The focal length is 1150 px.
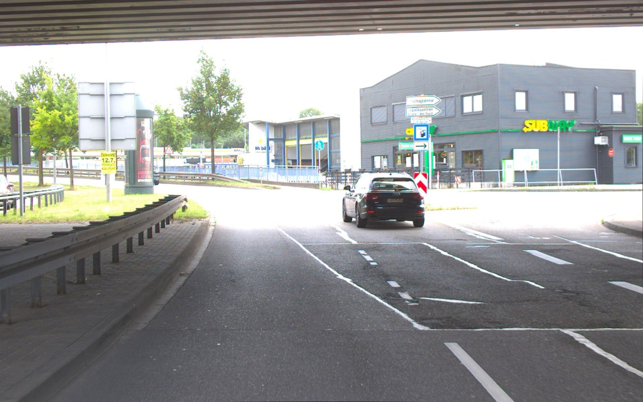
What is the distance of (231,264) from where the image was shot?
19594 mm

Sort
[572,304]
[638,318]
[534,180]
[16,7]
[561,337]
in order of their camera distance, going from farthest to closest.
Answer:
[534,180]
[16,7]
[572,304]
[638,318]
[561,337]

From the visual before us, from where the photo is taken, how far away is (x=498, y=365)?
9.52m

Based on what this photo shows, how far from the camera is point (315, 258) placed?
68.0ft

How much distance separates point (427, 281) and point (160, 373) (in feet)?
27.1

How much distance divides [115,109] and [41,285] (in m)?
39.9

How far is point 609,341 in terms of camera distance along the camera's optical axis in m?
10.9

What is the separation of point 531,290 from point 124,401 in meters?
8.82

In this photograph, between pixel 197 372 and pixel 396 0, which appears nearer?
pixel 197 372

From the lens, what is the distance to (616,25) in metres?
28.7

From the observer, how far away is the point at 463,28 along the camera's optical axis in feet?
95.8

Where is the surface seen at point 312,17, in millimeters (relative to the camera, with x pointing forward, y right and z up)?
(26676, -164, 4150)

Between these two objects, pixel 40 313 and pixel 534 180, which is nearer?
pixel 40 313

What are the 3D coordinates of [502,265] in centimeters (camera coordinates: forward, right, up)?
(1944, 310, -116)

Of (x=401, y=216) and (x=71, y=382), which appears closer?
(x=71, y=382)

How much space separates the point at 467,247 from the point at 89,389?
51.3ft

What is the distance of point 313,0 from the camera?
2397 cm

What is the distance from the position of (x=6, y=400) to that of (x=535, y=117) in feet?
209

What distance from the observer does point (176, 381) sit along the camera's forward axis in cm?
873

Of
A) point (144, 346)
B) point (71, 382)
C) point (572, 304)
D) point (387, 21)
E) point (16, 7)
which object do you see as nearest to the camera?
point (71, 382)

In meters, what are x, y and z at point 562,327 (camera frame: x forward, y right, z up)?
(11.92, 2.53, -1.35)

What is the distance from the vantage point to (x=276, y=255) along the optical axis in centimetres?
2148

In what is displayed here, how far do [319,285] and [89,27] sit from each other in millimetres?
13958
